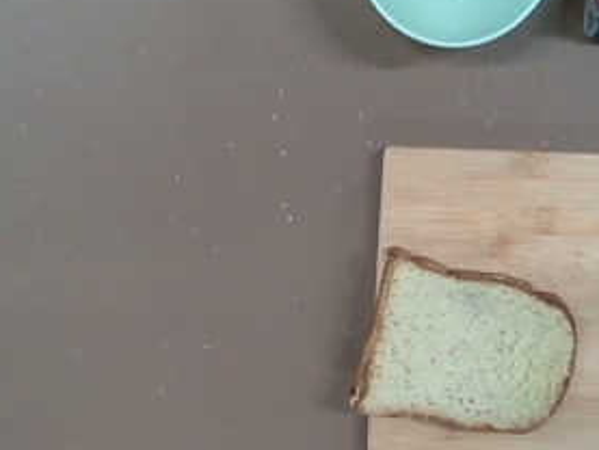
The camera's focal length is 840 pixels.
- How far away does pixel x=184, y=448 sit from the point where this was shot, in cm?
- 60.3 cm
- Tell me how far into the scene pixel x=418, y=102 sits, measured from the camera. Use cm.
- 56.4 cm
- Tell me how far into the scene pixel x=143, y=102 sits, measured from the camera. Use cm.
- 56.6 cm
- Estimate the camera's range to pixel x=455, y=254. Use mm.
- 566 mm
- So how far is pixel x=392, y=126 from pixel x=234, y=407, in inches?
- 9.0 in
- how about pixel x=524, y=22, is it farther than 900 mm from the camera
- no
